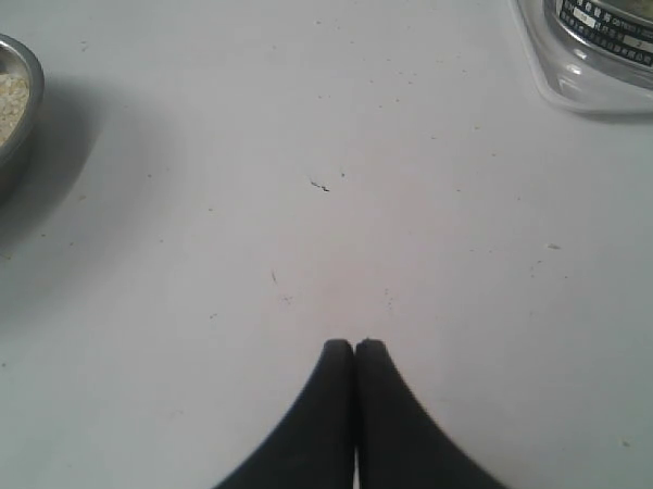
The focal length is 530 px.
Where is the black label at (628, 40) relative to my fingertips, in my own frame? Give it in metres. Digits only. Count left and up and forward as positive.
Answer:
-0.180, +0.068, +0.268
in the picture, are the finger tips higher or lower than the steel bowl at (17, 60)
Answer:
lower
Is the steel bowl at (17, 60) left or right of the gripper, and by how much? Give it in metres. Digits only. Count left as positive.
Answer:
+0.218
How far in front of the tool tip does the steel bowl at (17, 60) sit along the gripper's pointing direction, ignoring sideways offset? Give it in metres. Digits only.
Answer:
0.274
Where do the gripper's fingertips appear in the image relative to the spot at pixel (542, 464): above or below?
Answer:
above
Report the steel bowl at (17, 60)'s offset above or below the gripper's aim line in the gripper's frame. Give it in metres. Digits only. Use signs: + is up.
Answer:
+0.056
